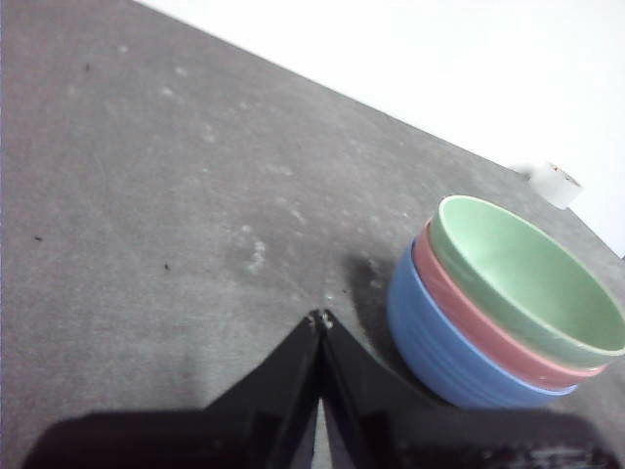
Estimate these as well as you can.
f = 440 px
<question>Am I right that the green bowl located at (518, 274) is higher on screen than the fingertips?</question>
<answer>yes</answer>
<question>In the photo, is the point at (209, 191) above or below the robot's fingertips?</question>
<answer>above</answer>
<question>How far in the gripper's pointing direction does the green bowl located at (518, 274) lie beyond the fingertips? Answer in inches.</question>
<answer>9.4 in</answer>
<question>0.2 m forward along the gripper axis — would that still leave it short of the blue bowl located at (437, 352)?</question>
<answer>no</answer>
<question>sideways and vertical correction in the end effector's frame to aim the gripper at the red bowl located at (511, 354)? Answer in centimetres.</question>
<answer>right: 10.9 cm, down: 8.4 cm</answer>
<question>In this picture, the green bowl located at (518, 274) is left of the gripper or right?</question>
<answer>right</answer>
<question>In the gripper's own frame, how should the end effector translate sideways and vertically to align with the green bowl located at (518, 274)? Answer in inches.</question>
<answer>right: 6.6 in, down: 3.7 in</answer>
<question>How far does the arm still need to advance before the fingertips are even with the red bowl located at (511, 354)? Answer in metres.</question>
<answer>0.112 m</answer>
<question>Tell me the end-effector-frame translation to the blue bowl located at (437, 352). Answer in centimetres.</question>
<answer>right: 7.4 cm, down: 9.9 cm, forward: 13.5 cm</answer>
